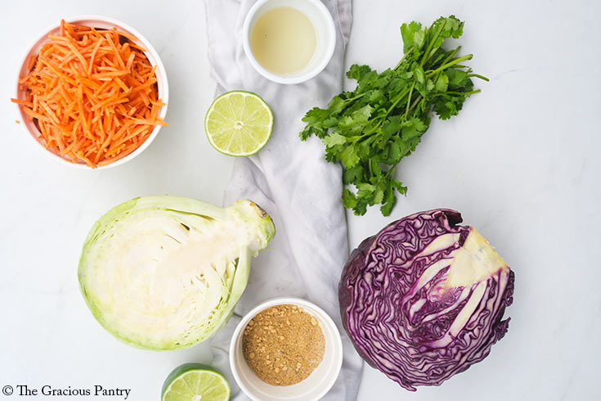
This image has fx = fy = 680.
How far off is the white ceramic bowl seen at column 105, row 25 from whoever took this picture? Measure in mm. A rough figure will do. Write numbers in words.
five hundred six millimetres
Depth to the halved green cabbage seen at column 170, row 268, please. Measure in mm. A rough figure will do. Write numbers in words.
four hundred eighty-seven millimetres
Depth estimate for the spot at pixel column 177, row 255, please. Measure in mm. A rough figure will do. Write numbers in words.
four hundred eighty-eight millimetres
What is the depth value of the white bowl of shredded carrot seen at column 92, row 92? Measure in mm. A rough figure will do. Write numbers in words.
four hundred eighty-eight millimetres
how far apart the halved red cabbage seen at column 425, row 299 and the spot at pixel column 170, row 320
Measure in mm. A rough figure will do. Write numbers in words.
one hundred eighty-five millimetres
